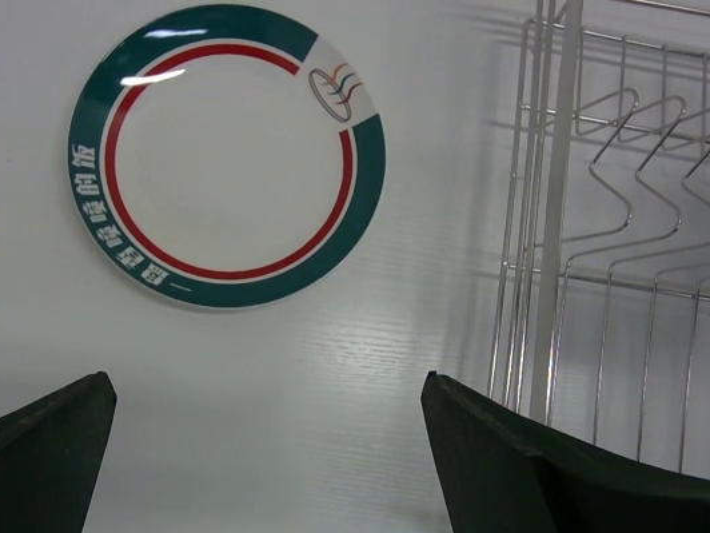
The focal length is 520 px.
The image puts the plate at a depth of 0.342 meters.
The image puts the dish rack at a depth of 0.353 meters.
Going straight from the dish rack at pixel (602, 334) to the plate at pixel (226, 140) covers 0.285 meters.
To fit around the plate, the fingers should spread 0.198 meters.
